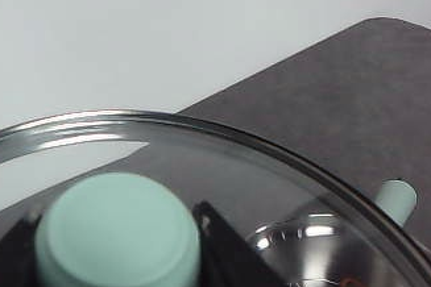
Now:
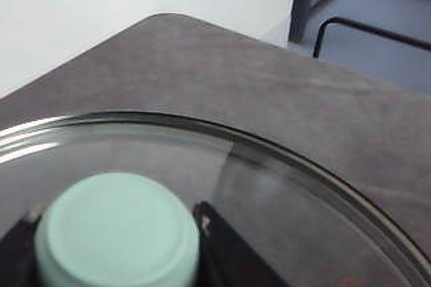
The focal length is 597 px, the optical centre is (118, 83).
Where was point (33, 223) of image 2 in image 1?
on the gripper
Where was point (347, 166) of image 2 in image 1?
out of view
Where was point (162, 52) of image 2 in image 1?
[374, 52]
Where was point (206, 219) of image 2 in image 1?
on the gripper
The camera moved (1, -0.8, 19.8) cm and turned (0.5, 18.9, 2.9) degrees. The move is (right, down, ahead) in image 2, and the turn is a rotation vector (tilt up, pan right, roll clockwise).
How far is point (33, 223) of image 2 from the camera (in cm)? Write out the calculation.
Match in image 1: it moves with the camera, so can't triangulate
Depth ≈ 11.2 cm
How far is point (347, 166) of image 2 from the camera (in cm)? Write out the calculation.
Match in image 1: out of view, so can't triangulate
Depth ≈ 67.4 cm
